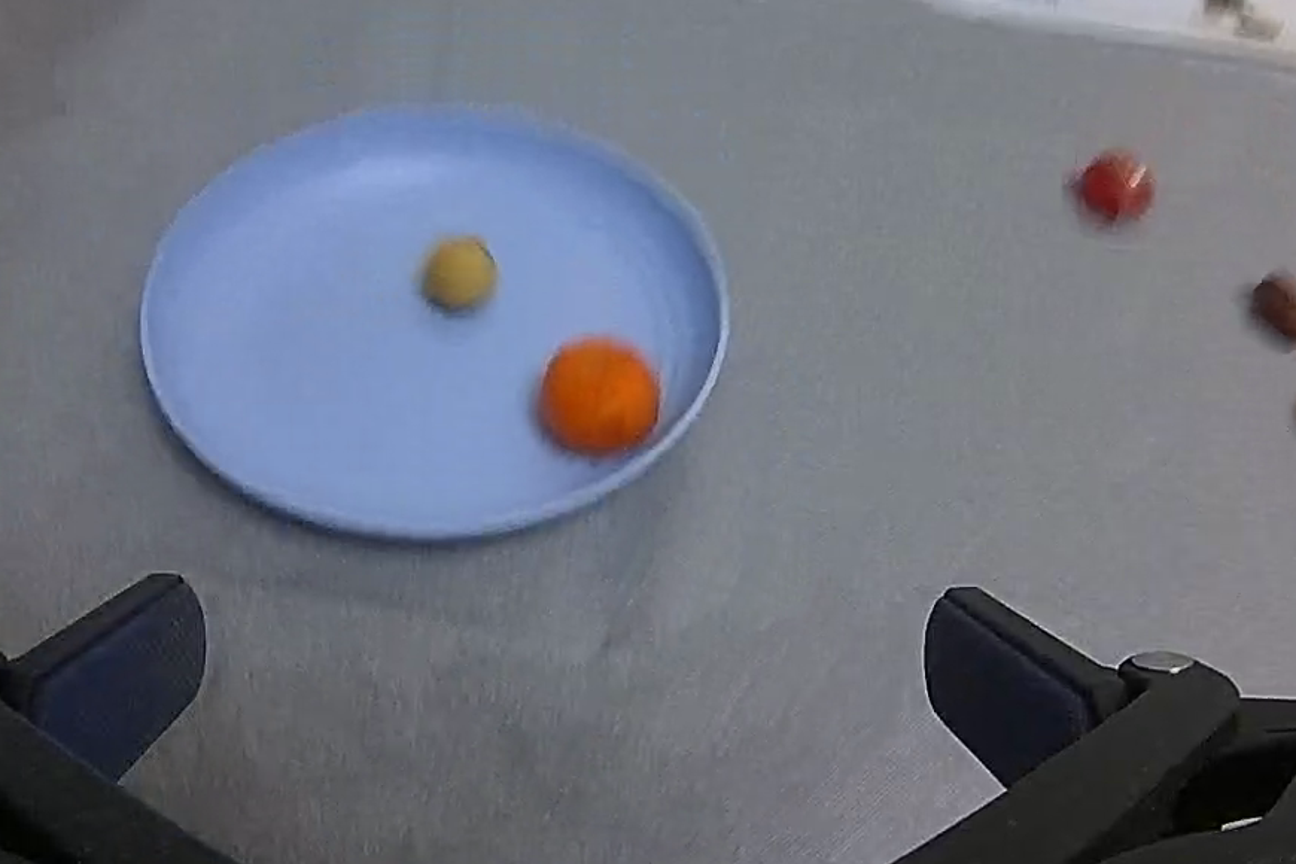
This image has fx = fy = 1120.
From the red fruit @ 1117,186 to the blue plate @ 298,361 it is 13.7 inches.
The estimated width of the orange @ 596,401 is 1.5 inches.
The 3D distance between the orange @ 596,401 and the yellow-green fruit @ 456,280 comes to 3.0 inches.
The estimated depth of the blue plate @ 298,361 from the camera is 14.8 inches.
